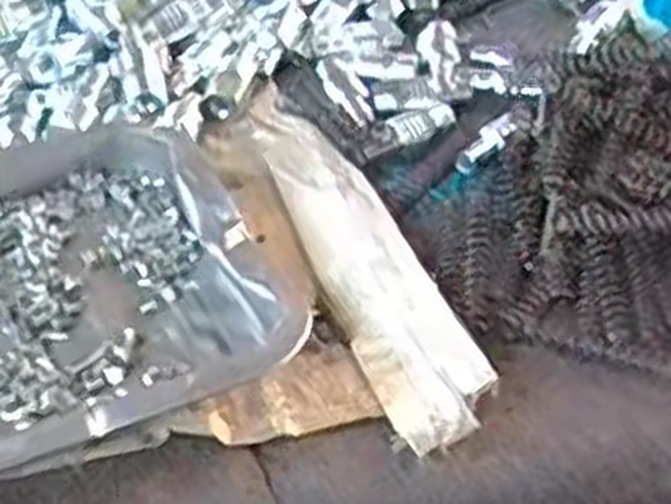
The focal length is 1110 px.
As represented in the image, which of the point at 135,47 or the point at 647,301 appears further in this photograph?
the point at 135,47

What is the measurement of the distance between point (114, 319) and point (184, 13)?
0.224m

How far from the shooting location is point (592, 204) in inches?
20.45

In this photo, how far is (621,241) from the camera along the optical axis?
0.511 metres

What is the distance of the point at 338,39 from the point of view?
2.099 ft

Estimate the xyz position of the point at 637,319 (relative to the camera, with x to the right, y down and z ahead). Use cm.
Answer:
(12.6, 2.9, 47.9)

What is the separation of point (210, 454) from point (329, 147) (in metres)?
0.196

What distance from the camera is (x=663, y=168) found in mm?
546

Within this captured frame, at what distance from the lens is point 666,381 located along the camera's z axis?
1.489ft

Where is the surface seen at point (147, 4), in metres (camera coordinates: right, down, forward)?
(-0.104, -0.136, 0.609)

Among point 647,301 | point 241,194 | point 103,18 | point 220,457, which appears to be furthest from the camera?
point 103,18

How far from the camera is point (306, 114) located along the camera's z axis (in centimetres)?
58.3

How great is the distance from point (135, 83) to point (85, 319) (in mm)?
158

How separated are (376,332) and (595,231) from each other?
0.375 feet

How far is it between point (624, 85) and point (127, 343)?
0.934 ft

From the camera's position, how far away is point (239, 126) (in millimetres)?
586

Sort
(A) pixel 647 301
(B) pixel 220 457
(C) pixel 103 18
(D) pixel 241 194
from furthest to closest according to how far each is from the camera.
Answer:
(C) pixel 103 18
(D) pixel 241 194
(A) pixel 647 301
(B) pixel 220 457

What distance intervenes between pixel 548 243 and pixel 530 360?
0.215 ft

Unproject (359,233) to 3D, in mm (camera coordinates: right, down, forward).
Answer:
(11, -8, 508)

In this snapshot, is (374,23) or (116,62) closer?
(116,62)

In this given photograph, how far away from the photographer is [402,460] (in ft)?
1.373

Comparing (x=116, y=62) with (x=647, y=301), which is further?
(x=116, y=62)

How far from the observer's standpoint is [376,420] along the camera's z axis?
0.435 m
